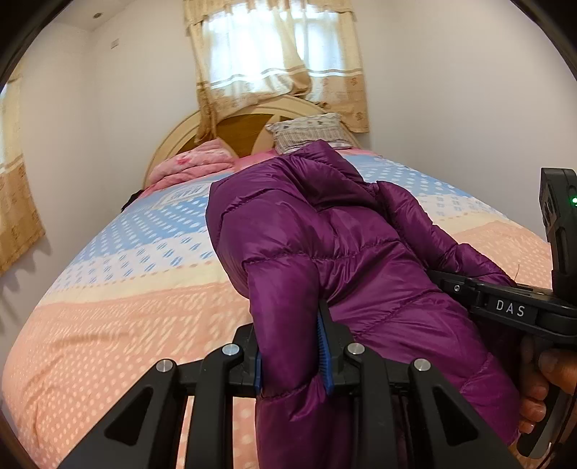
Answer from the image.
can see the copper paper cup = no
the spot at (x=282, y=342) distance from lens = 8.7cm
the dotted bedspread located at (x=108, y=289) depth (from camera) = 37.3cm
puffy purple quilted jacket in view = yes
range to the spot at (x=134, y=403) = 4.3cm
